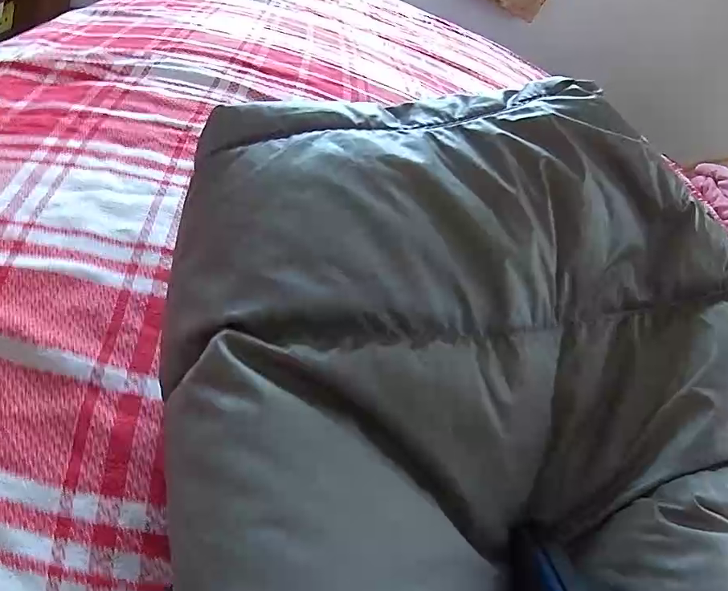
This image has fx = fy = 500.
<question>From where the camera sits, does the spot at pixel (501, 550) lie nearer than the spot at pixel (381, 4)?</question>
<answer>yep</answer>
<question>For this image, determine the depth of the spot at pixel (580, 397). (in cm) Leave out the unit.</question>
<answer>10.4</answer>
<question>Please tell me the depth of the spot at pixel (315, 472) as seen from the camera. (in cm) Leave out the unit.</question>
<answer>7.8</answer>
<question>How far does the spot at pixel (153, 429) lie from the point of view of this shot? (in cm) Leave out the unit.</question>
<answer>12.3</answer>
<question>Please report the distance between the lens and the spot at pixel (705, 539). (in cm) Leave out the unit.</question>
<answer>8.0</answer>
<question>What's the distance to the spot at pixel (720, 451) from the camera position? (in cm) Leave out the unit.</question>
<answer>9.3</answer>
